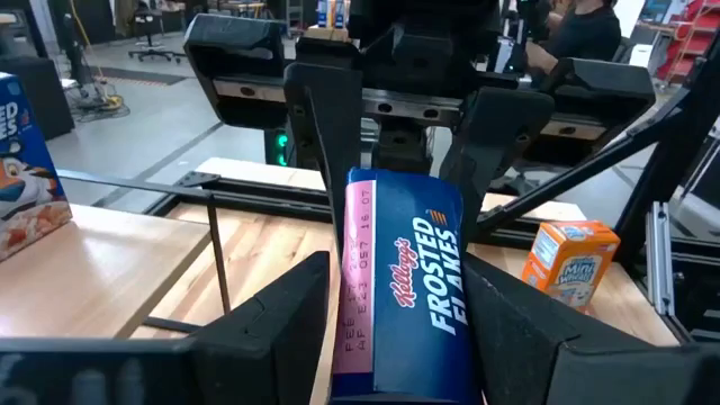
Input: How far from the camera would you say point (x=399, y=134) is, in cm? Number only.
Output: 17.3
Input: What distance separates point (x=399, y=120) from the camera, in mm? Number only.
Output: 169
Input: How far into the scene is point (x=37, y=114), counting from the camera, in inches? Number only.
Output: 106.3
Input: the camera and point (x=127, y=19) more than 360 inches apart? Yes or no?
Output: No
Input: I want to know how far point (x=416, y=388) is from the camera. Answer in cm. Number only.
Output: 8.0
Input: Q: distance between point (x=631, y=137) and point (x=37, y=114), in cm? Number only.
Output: 361.2
